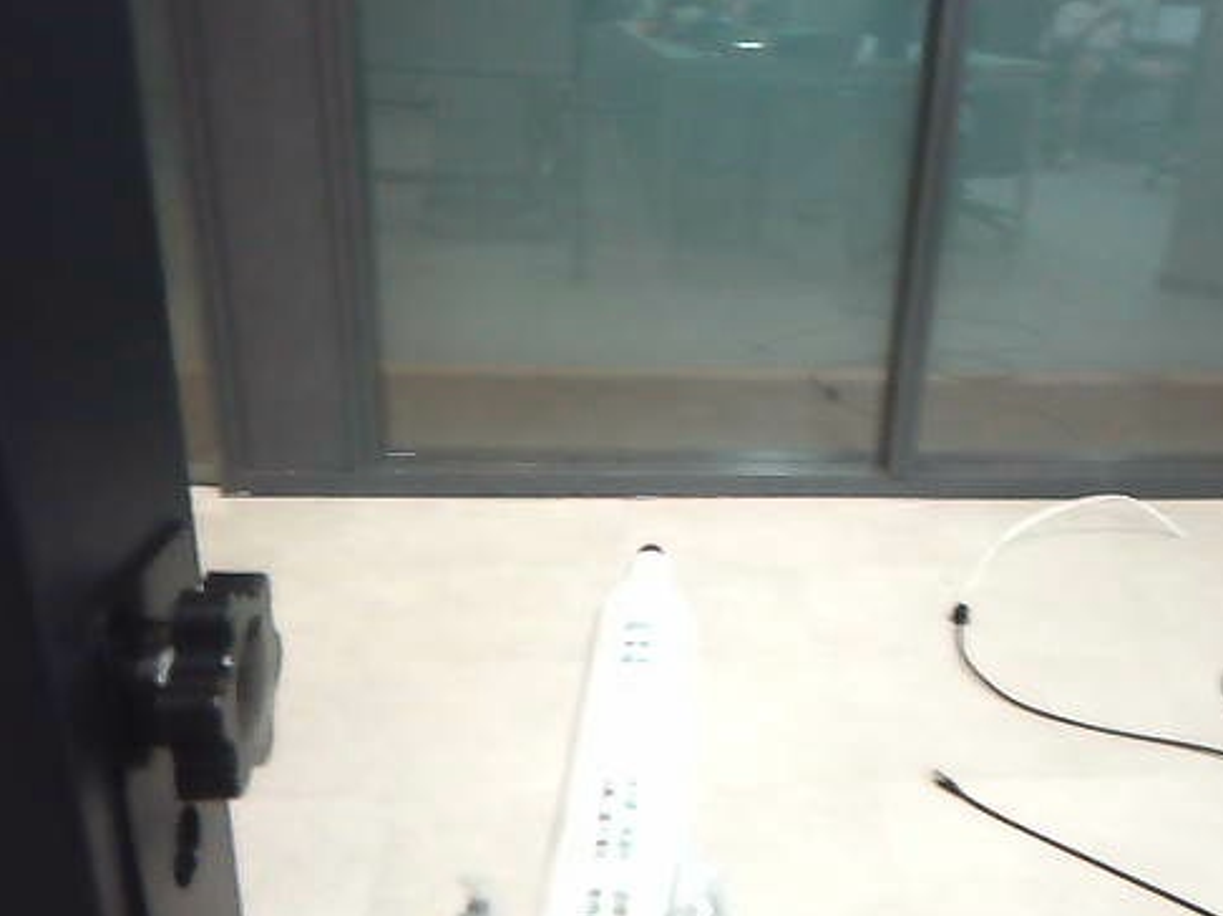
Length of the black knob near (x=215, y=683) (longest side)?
roughly 2.2 cm
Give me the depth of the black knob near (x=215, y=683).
roughly 10.8 cm
